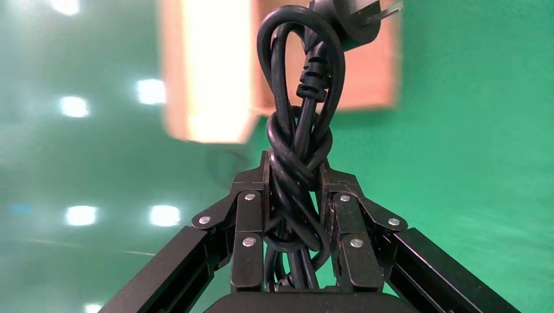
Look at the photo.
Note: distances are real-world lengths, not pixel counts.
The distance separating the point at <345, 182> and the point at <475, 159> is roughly 0.323 meters.
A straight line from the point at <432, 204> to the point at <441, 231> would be 0.039 meters long.
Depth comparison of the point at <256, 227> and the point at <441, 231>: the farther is the point at <441, 231>.
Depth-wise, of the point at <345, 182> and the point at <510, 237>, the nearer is the point at <345, 182>.
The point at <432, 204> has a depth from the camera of 0.383 meters.
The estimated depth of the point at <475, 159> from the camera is 0.366 meters.
